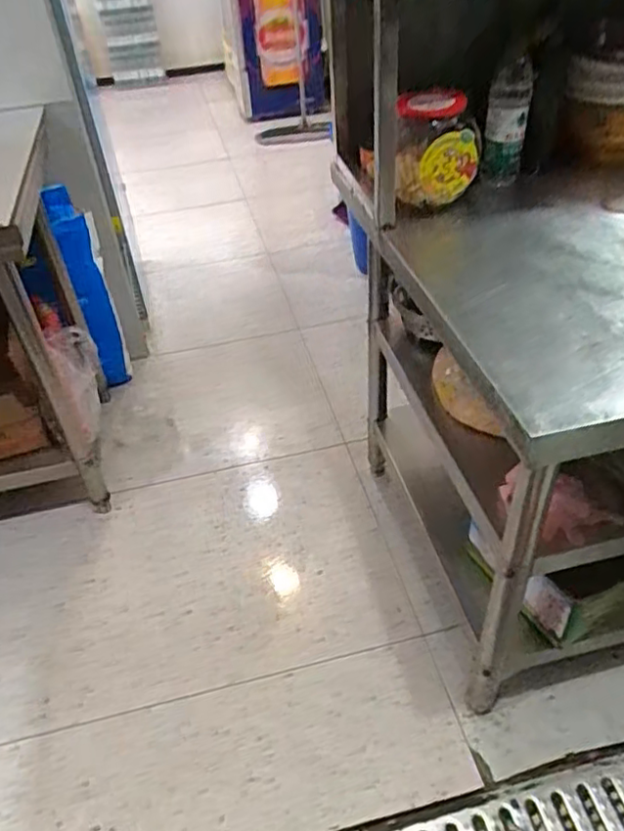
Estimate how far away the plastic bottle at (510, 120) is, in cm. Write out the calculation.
Endpoints: (524, 53), (500, 187)
Actual span: about 19.1 cm
Apparent span = sqrt((524 - 500)^2 + (187 - 53)^2) = 136 px
Focal length: about 630 px
Distance = focal length * actual span / apparent span = 630 * 19.1 / 136 = 88.5 cm
